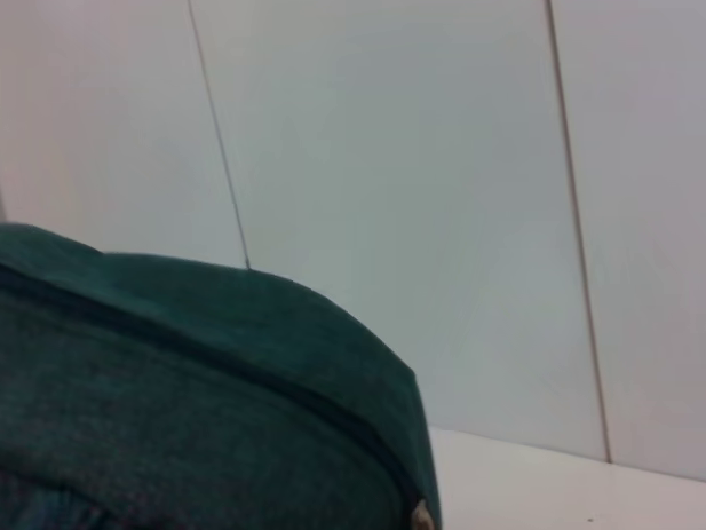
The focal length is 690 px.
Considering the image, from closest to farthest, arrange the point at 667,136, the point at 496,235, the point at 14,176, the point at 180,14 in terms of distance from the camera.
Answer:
the point at 667,136 < the point at 496,235 < the point at 180,14 < the point at 14,176

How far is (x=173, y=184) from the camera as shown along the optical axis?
0.731 metres

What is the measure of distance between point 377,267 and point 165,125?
0.299 metres

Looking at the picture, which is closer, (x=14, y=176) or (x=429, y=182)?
(x=429, y=182)

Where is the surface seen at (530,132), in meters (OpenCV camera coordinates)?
(0.109, -0.082, 0.428)

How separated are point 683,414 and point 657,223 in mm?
114

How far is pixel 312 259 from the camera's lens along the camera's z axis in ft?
2.007

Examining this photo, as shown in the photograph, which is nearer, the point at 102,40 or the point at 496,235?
the point at 496,235

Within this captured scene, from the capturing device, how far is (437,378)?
540 mm

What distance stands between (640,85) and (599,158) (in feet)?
0.150

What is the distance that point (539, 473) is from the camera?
47.6 cm

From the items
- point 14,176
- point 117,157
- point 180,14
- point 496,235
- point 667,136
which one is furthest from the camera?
point 14,176

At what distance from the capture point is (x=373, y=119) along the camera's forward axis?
0.516 metres

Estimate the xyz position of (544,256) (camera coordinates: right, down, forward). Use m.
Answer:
(0.122, -0.005, 0.444)

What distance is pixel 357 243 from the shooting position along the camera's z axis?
22.21 inches

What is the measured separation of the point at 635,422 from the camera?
0.430m

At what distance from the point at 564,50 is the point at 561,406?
228 mm

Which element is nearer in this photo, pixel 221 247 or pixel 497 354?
pixel 497 354

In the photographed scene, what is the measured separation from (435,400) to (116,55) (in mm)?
495

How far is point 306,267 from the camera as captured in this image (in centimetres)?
61.9

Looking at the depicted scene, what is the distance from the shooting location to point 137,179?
2.549 feet

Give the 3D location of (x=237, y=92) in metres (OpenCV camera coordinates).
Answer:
(-0.102, -0.153, 0.618)

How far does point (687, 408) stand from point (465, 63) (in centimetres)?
24.9
